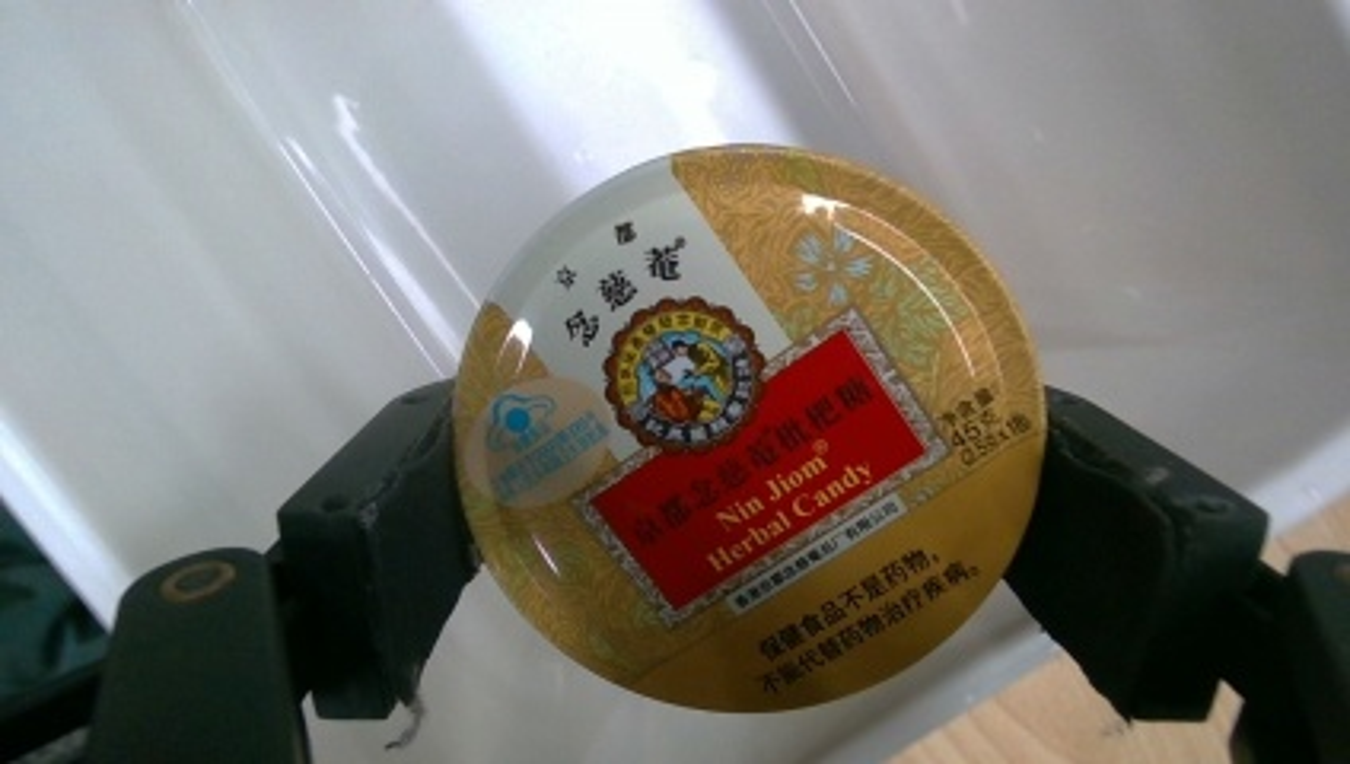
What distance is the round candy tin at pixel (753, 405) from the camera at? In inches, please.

That's 2.8 in.

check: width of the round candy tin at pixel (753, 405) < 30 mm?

Nope.

